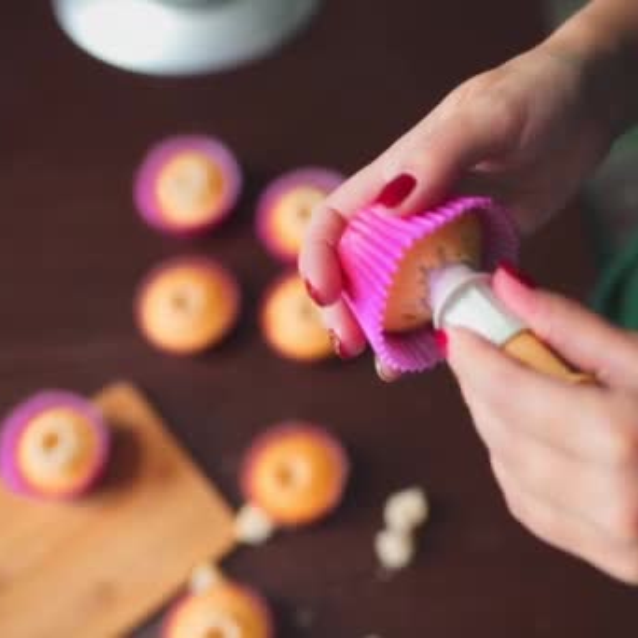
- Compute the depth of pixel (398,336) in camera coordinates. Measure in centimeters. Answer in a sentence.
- Pixel (398,336) is at a depth of 58.8 cm.
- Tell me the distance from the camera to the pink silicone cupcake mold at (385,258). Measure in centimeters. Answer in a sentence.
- The pink silicone cupcake mold at (385,258) appears at a camera distance of 56.5 cm.
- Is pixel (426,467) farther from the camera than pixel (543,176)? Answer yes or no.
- Yes.
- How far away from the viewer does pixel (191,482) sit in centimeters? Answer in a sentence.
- From the lens, pixel (191,482) is about 82.4 cm away.
